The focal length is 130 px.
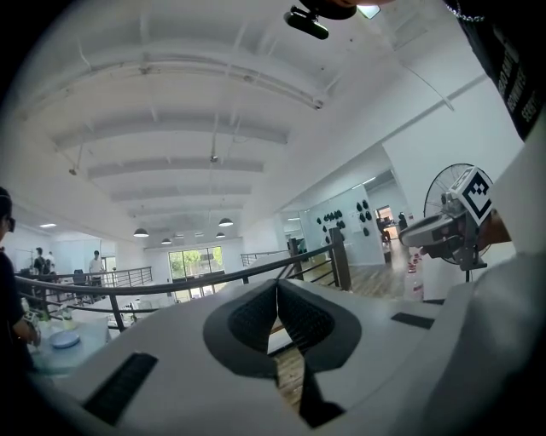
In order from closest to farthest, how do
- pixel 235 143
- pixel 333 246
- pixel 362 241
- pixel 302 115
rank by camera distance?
pixel 333 246 < pixel 302 115 < pixel 235 143 < pixel 362 241

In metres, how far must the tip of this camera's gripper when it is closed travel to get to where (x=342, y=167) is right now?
2.306

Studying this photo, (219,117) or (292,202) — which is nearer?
(219,117)

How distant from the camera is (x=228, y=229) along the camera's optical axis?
6.283m

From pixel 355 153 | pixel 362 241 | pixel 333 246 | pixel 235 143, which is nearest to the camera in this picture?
pixel 355 153

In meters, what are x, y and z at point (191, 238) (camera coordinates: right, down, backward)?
(-3.961, 1.003, -5.473)

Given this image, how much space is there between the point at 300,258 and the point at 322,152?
1851mm

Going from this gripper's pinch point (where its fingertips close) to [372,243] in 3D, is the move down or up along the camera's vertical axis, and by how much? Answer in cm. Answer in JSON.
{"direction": "down", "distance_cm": 68.4}

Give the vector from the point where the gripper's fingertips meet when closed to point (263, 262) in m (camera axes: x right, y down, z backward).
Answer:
(-0.279, 1.015, -2.785)

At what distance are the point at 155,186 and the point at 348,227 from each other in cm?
650.1

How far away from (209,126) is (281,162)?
1916 millimetres

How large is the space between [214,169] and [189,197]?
1971mm

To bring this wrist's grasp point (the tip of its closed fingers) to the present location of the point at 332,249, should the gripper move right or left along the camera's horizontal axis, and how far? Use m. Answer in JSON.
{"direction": "right", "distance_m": 0.928}

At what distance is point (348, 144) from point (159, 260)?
26.711 ft

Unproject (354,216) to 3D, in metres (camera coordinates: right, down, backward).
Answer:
(2.401, -0.009, -3.530)

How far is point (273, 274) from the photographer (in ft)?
9.318

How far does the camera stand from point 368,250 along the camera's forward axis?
10.488 ft

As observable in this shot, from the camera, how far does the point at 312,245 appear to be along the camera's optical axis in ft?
15.938

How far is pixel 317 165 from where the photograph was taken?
2.257 meters

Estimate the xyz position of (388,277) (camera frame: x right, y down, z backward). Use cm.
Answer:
(233.4, 124.1, -199.0)

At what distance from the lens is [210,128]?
80.55 inches

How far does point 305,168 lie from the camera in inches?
99.52

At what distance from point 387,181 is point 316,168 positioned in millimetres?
5732

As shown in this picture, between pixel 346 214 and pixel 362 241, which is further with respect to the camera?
pixel 346 214

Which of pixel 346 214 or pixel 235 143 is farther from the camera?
pixel 346 214

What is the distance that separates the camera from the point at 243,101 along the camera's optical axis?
1790 mm

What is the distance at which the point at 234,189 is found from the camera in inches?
196.11
